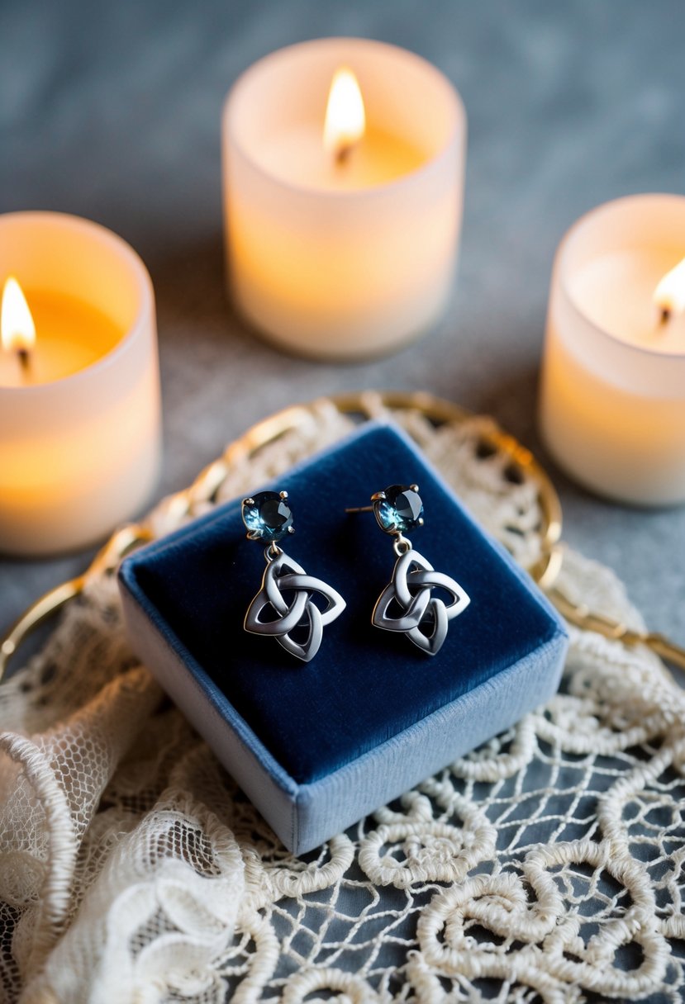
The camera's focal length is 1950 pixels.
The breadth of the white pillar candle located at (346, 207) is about two inches.
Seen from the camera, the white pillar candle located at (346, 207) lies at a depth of sixteen inches.
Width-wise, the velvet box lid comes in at three inches.
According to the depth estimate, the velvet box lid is fourteen inches from the camera.
